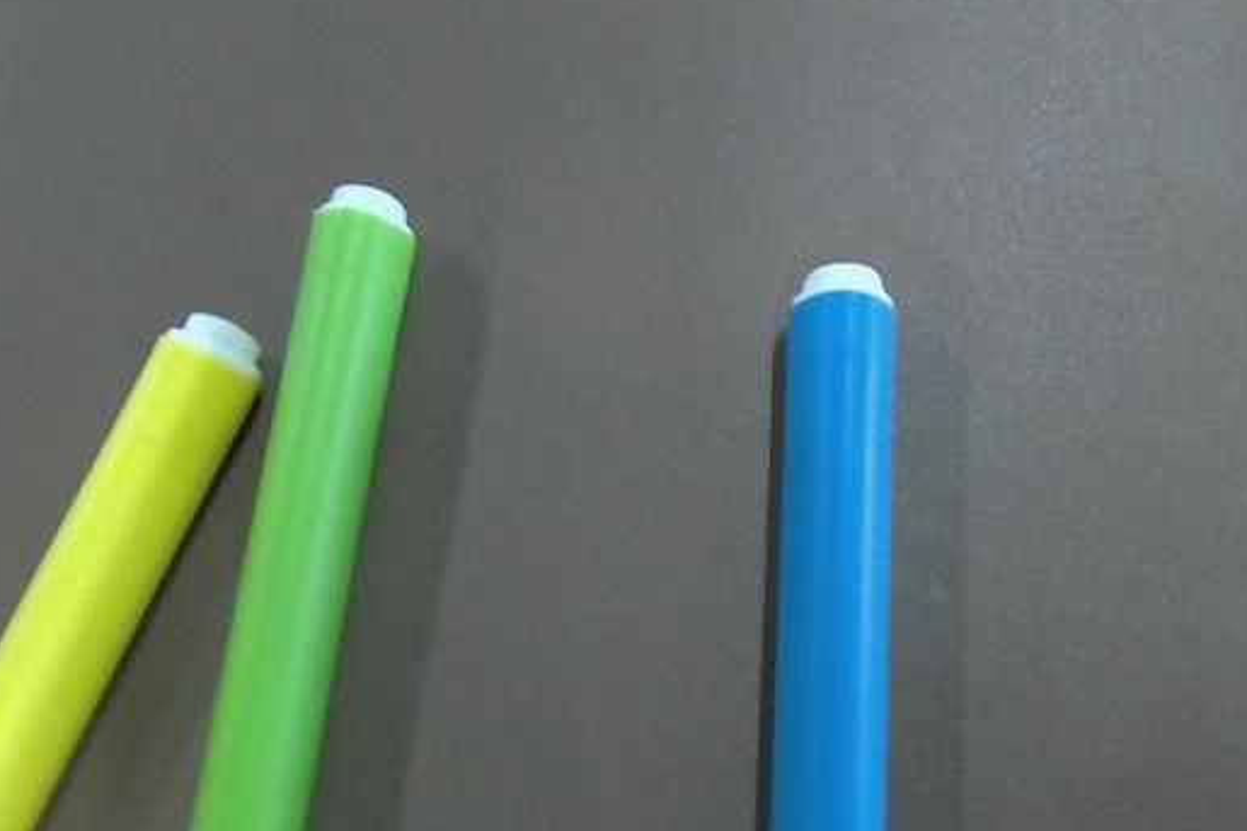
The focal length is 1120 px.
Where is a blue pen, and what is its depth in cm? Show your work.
Position in the image: (836, 488)
Edge pixels: (777, 665), (886, 668)
Size in pixels = √((886 - 777)² + (668 - 665)²) = 109 px
Real size ≈ 1.5 cm
Depth = focal length · real size / size in pixels = 1120 · 1.5 / 109 = 15.4 cm
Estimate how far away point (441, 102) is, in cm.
18.6
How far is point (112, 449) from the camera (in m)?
0.160
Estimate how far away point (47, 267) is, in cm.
18.1
